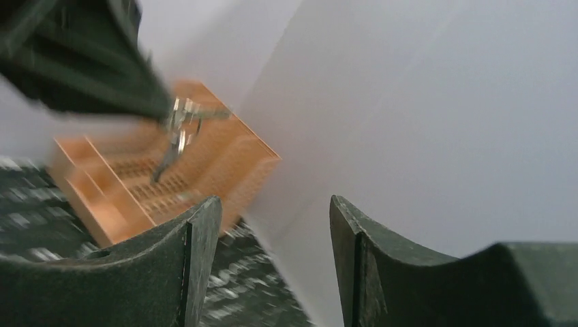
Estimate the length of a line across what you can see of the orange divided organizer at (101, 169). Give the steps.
Physical span ≈ 46.8 cm
Edges: (62, 191), (274, 167)
Apparent span = sqrt((274 - 62)^2 + (191 - 167)^2) = 213 px
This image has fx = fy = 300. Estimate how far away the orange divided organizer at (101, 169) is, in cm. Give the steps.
Distance = focal length * physical span / apparent span = 300 * 46.8 / 213 = 65.9 cm
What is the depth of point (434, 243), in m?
0.614
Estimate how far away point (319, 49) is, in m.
0.800
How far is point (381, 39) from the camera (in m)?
0.693
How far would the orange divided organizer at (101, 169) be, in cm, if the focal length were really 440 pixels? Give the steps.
Distance = focal length * physical span / apparent span = 440 * 46.8 / 213 = 96.7 cm
